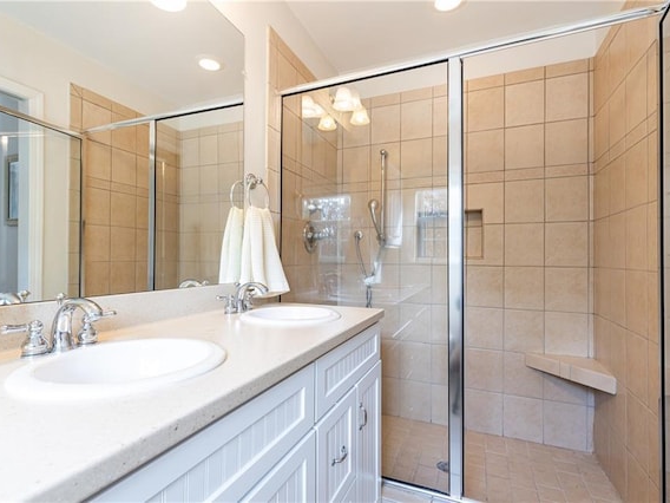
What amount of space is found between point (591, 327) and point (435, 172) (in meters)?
1.30

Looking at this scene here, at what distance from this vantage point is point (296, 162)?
2.02m

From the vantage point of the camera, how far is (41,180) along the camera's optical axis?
2.71 feet

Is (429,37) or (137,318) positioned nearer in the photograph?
(137,318)

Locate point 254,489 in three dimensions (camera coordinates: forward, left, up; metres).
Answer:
(0.65, 0.16, -0.46)

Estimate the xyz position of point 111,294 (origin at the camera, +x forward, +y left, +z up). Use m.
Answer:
(1.00, 0.67, -0.13)

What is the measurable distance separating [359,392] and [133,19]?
4.78 ft

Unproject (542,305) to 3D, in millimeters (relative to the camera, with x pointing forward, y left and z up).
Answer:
(2120, -1280, -332)

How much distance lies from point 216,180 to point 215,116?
0.27 m

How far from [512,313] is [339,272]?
44.7 inches

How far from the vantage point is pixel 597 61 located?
2.00 m

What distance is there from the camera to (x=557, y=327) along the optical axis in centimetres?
208

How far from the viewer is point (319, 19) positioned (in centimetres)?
197

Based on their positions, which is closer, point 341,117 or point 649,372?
point 649,372

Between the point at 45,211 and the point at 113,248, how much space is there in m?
0.20

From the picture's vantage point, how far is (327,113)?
85.3 inches

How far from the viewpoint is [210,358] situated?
27.6 inches

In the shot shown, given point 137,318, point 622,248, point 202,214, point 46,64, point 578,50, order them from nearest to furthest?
point 46,64 < point 137,318 < point 202,214 < point 622,248 < point 578,50

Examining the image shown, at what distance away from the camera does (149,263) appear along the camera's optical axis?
3.69 ft

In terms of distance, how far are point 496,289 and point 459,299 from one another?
814mm

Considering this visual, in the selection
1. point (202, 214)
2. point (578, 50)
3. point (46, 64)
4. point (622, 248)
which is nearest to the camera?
point (46, 64)

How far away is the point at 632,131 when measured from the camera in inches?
61.4

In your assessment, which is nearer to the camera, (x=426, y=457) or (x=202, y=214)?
(x=202, y=214)
